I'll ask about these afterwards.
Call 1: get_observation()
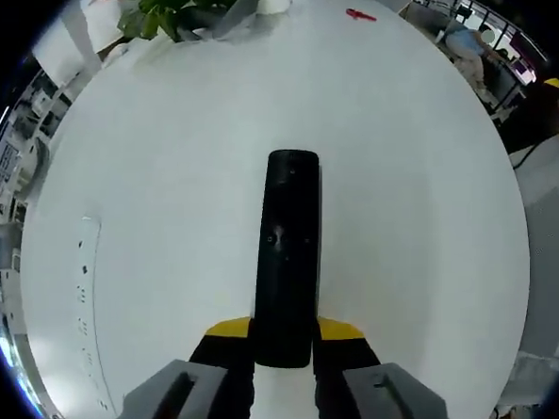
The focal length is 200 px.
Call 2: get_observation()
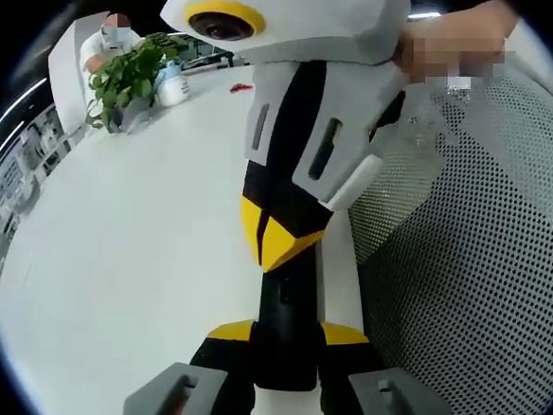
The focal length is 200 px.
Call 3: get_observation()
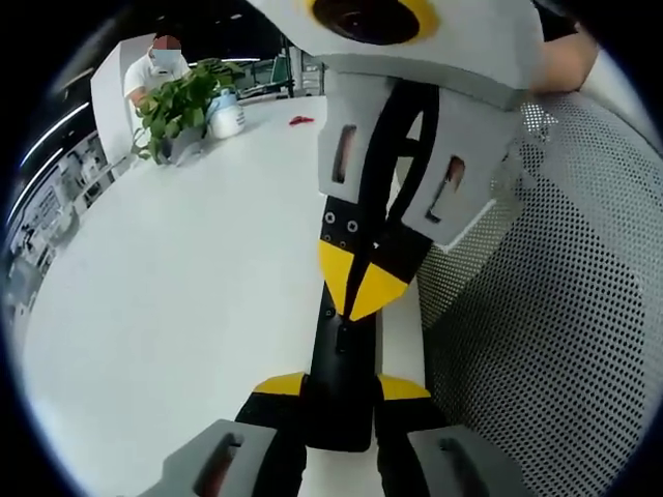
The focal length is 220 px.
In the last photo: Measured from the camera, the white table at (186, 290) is 18.2 centimetres away.
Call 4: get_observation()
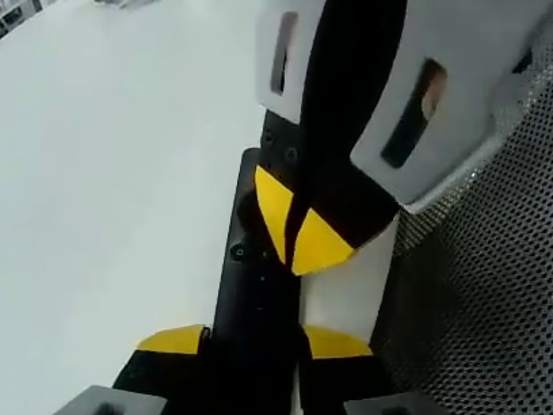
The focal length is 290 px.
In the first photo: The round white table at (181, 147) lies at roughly 17.9 centimetres from the camera.
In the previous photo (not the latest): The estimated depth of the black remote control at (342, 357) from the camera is 11.1 centimetres.
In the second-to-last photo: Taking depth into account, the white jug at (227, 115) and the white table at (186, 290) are 53.0 centimetres apart.
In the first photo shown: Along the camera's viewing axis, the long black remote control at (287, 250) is 11.1 centimetres out.
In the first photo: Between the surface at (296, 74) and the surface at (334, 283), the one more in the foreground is the surface at (334, 283).
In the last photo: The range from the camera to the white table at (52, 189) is 18.4 centimetres.
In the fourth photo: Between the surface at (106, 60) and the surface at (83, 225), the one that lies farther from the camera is the surface at (106, 60).
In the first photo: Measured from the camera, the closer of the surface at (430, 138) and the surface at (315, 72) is the surface at (430, 138).
